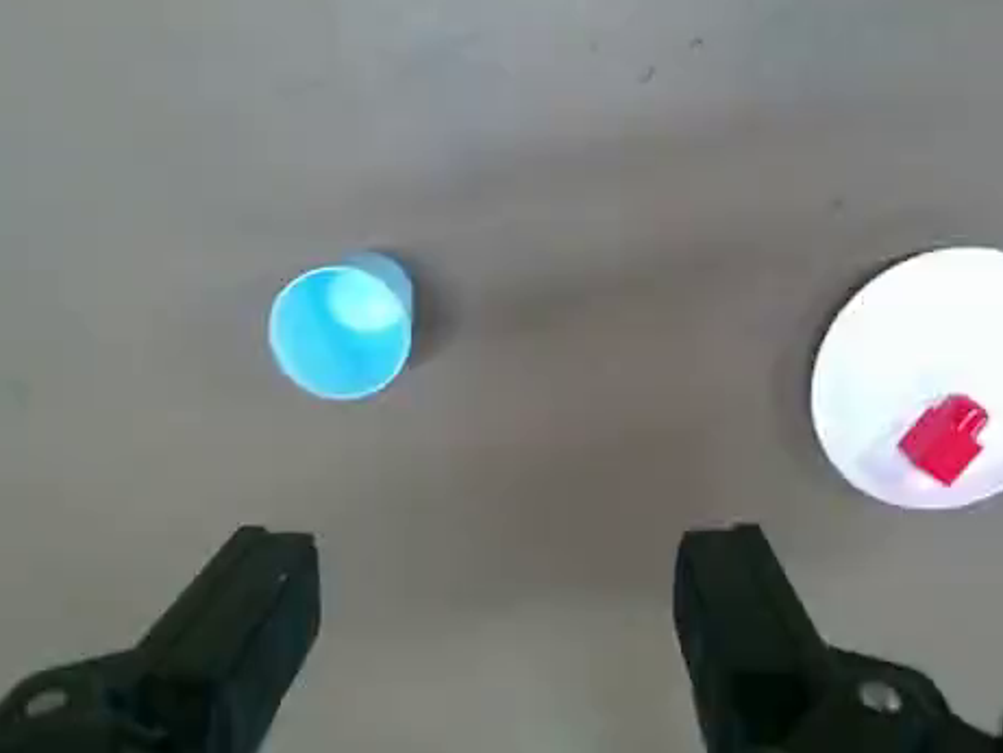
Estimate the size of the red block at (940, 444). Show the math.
Real size ≈ 5.8 cm
Edge pixels: (920, 468), (977, 402)
Size in the image = √((977 − 920)² + (468 − 402)²) = 87 px
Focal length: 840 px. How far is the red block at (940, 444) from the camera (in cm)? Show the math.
Distance = focal length × real size ÷ size in the image = 840 × 5.8 ÷ 87 = 56.0 cm
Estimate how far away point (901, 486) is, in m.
0.57
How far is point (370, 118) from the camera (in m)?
0.51
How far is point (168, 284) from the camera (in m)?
0.54
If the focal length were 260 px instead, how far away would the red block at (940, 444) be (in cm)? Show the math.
Distance = focal length × real size ÷ size in the image = 260 × 5.8 ÷ 87 = 17.3 cm
